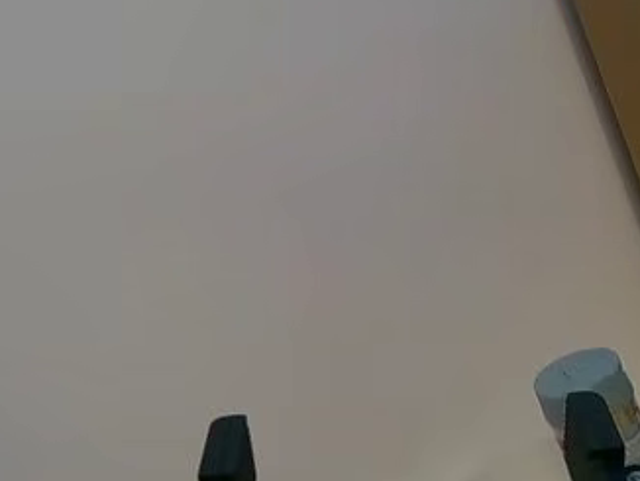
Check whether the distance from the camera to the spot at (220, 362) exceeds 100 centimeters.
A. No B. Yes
A

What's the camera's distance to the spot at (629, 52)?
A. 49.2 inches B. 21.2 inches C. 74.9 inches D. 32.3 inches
D

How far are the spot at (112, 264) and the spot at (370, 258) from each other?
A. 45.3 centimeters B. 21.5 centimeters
B

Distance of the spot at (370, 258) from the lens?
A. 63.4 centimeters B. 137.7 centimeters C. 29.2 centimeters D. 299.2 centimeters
A

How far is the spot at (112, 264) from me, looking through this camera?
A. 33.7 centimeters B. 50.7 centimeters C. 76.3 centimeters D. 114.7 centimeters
B

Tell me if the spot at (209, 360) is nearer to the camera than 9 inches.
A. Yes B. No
B

